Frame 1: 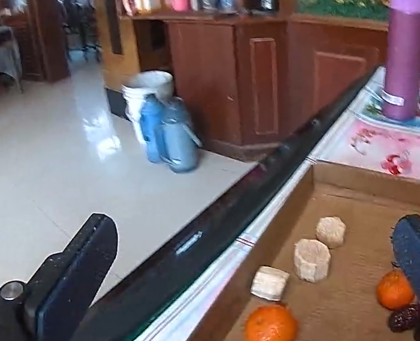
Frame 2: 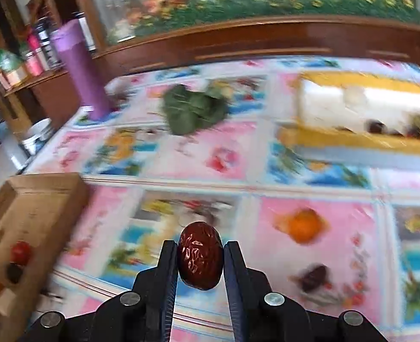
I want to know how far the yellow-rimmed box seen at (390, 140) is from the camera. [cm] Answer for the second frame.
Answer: 23.1 cm
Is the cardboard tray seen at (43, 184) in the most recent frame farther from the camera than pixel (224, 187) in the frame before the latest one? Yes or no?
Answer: no
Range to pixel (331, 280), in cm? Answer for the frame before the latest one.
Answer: 26.3 cm
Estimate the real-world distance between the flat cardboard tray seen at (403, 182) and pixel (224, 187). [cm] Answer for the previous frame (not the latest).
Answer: 132.2 cm
